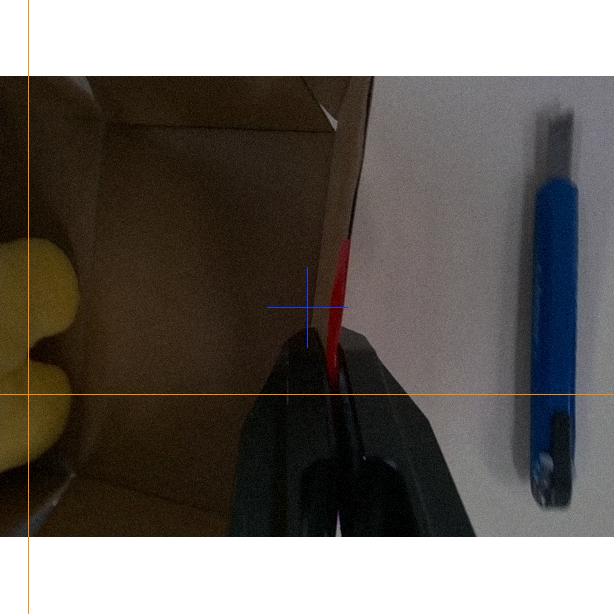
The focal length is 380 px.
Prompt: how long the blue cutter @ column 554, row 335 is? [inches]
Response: 6

